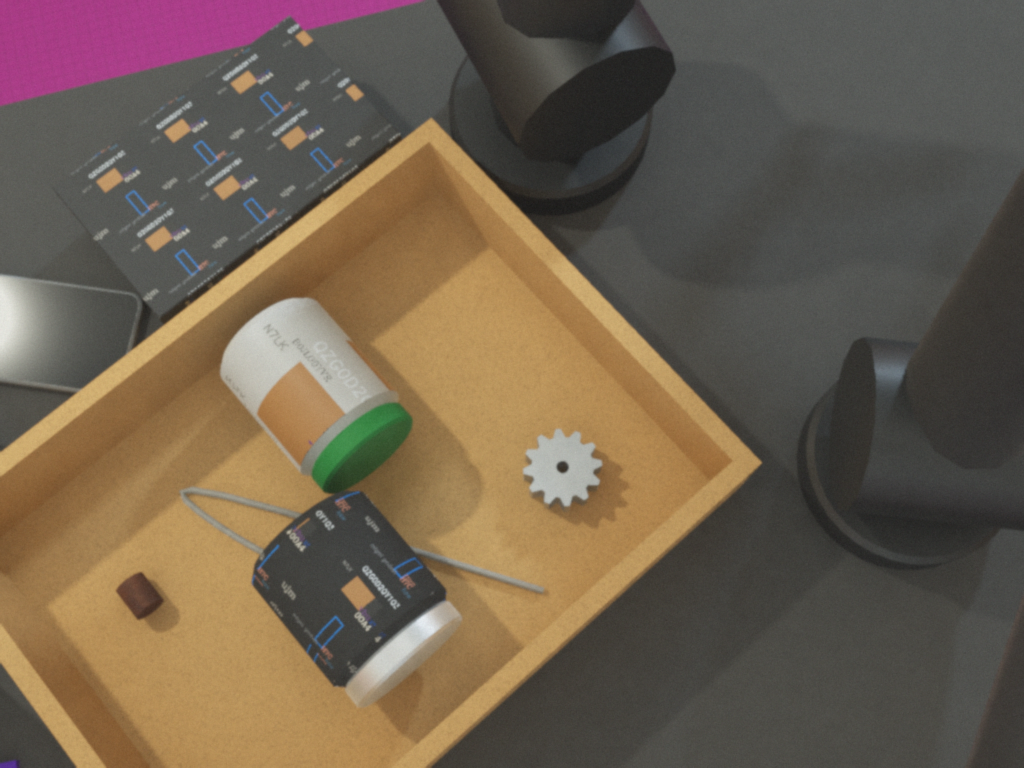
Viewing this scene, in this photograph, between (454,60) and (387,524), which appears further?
(454,60)

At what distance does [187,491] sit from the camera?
0.75 m

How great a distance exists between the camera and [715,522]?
74.3cm

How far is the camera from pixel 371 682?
0.64 m

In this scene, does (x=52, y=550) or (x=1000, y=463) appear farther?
(x=52, y=550)

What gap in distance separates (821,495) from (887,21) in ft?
1.20

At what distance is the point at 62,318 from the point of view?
0.78 metres

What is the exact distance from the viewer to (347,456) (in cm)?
68.3

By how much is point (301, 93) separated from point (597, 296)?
0.24m

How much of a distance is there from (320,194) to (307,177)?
15 mm

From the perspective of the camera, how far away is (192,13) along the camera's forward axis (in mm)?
1703

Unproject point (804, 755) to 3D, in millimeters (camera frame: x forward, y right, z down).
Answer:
(703, 177, 225)

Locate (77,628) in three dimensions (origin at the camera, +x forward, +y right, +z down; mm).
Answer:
(727, -272, 153)

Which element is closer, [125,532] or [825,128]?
[125,532]

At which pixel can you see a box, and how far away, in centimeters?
(226, 167), 74.6 centimeters

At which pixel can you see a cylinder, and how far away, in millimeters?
(139, 595), 713 millimeters

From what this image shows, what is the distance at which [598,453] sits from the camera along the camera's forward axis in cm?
75.4

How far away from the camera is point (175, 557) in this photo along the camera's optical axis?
29.07 inches

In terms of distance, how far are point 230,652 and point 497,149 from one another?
36.9 centimetres
